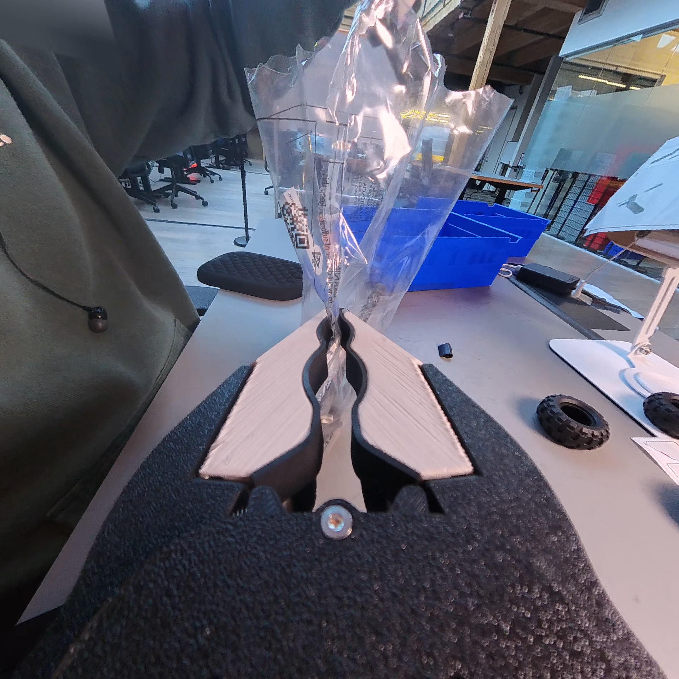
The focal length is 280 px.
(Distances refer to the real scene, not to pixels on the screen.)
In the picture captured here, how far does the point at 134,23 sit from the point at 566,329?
0.660 metres

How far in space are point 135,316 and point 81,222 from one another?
8.8cm

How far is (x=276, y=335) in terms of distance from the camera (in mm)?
359

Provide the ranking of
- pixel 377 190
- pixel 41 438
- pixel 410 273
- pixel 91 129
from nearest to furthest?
1. pixel 377 190
2. pixel 410 273
3. pixel 41 438
4. pixel 91 129

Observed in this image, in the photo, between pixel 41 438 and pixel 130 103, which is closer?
pixel 41 438

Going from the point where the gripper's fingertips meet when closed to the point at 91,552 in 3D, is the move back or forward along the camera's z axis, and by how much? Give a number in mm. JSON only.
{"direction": "back", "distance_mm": 101}

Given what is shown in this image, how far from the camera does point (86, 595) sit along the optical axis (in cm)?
4.6

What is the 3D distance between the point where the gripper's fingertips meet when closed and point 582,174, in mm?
6107

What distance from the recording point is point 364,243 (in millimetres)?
130

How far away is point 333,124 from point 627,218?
41.3 centimetres

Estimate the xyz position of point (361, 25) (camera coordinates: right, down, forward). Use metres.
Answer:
(0.008, -0.118, 0.107)

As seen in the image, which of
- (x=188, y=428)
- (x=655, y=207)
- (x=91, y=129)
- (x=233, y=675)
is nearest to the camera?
(x=233, y=675)

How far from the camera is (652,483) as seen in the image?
9.61 inches

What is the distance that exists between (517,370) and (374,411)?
0.351m

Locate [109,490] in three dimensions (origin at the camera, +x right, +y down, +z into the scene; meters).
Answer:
(-0.153, 0.101, 0.190)

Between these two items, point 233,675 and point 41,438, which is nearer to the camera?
point 233,675

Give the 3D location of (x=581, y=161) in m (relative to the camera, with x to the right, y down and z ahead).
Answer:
(3.608, -2.660, 4.247)

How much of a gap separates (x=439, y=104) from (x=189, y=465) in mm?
155

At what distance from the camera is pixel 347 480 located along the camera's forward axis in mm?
217

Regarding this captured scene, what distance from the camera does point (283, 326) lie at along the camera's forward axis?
0.377 meters

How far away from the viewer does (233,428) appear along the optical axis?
2.91 inches

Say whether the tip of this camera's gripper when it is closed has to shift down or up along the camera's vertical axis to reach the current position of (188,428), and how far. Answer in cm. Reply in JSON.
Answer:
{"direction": "down", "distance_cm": 3.7}

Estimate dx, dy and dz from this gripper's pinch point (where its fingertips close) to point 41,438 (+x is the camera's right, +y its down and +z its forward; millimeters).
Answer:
(-186, 76, 25)

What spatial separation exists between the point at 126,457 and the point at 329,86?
0.259 m

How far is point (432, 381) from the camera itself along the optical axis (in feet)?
0.294

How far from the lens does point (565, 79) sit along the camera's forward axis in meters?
4.634
